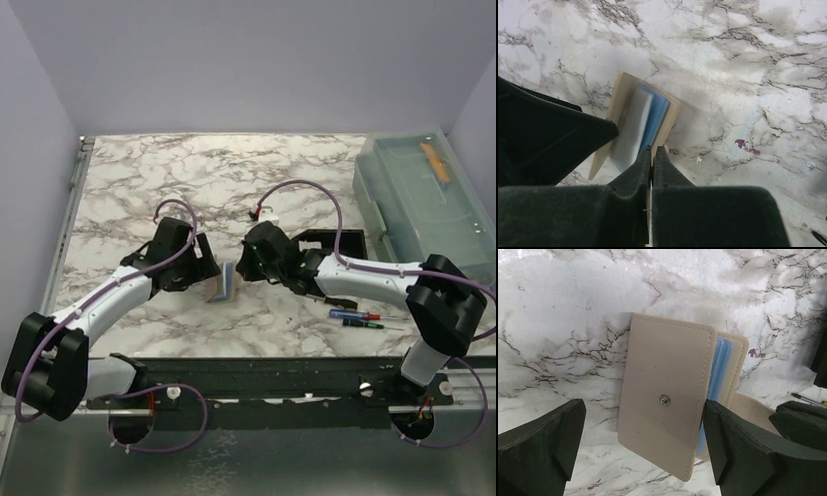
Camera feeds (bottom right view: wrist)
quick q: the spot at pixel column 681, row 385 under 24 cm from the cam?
Yes.
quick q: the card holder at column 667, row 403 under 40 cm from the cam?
Yes.
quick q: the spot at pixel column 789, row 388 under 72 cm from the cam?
Yes.
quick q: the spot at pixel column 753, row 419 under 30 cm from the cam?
Yes.
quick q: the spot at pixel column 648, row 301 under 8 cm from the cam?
No.
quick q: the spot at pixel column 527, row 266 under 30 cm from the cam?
Yes.
